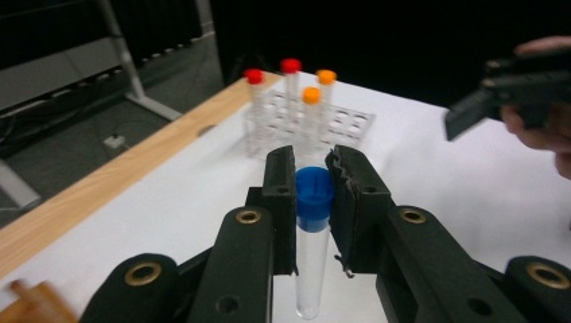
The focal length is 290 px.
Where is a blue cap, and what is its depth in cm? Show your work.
Position in the image: (314, 185)
Edges: (315, 167), (315, 230)
Span in the image = 230 - 167 = 63 px
Physical span ≈ 2.1 cm
Depth = focal length * physical span / span in the image = 290 * 2.1 / 63 = 9.7 cm
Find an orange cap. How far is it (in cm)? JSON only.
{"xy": [326, 76], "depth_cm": 35.8}
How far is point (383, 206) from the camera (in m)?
0.075
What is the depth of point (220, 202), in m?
0.365
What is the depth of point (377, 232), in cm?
7.8
